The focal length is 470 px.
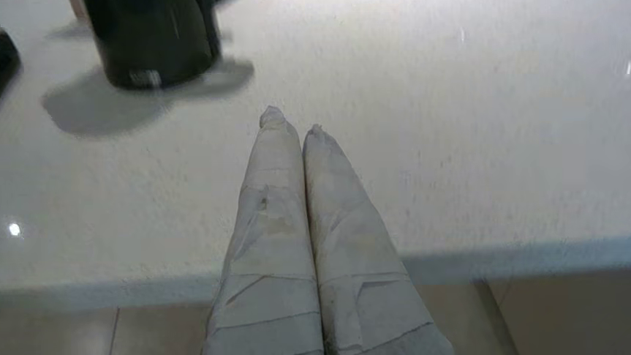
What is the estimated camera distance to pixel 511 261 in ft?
1.289

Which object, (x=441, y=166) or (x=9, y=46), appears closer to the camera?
(x=441, y=166)

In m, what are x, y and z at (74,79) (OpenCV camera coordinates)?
(-0.297, -0.121, 0.550)

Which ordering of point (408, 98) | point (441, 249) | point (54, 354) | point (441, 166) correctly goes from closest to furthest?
point (441, 249) → point (441, 166) → point (408, 98) → point (54, 354)

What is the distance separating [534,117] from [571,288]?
1.947 ft

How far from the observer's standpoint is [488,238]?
385 mm

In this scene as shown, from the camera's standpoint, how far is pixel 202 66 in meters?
0.543

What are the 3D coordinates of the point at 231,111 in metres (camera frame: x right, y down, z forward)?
(-0.091, -0.070, 0.499)

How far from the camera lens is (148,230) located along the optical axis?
382 millimetres

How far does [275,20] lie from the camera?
25.22 inches

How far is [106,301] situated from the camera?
0.359m

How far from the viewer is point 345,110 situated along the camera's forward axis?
1.638ft

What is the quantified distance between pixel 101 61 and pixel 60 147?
0.165 m

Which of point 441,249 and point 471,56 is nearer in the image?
point 441,249

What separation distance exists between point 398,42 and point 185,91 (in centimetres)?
26.6

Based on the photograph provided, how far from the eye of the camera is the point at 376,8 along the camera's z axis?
654 millimetres

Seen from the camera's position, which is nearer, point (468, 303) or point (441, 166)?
point (441, 166)

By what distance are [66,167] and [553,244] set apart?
17.02 inches

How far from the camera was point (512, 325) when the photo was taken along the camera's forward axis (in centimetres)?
119.4

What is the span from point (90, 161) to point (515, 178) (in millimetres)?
395

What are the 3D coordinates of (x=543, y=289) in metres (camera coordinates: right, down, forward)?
(0.470, 0.234, 1.045)

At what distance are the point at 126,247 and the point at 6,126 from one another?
0.252 meters

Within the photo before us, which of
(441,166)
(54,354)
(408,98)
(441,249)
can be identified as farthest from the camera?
(54,354)
